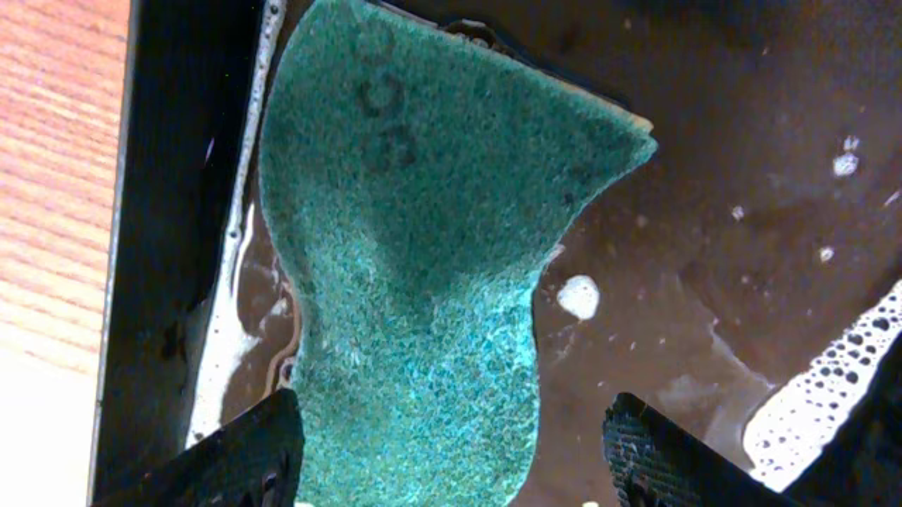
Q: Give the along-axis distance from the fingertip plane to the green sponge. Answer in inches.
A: 1.3
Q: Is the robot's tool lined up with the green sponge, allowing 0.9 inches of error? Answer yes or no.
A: no
